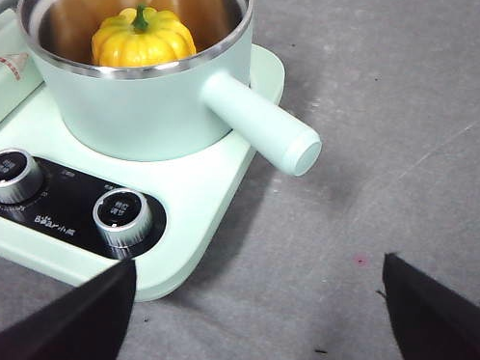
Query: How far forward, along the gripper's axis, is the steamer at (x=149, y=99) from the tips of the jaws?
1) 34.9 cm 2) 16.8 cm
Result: 2)
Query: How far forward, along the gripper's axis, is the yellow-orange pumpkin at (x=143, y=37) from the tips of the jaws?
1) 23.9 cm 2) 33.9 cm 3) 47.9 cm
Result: 1)
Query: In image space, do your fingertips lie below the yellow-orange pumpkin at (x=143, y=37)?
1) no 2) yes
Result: 2)
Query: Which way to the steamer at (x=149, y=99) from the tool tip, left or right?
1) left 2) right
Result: 1)
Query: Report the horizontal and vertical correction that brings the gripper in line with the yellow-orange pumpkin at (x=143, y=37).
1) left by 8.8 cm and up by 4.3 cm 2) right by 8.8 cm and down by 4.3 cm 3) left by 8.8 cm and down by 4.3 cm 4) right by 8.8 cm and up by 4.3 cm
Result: 1)
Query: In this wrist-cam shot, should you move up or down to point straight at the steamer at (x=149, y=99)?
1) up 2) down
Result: 1)
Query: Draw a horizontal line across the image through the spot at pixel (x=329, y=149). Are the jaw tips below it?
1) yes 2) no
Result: 1)
